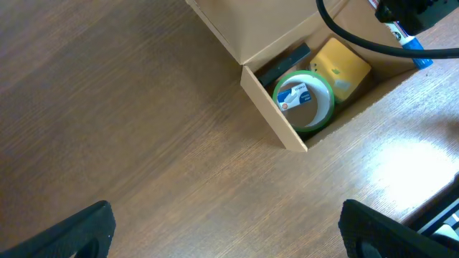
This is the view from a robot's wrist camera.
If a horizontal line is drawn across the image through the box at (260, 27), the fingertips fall below it.
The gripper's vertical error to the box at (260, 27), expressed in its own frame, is 6 cm up.
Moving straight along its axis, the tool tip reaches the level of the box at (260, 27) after 25 cm.
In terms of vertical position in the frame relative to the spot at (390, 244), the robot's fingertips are further up.
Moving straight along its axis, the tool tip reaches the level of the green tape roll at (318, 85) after 27 cm.
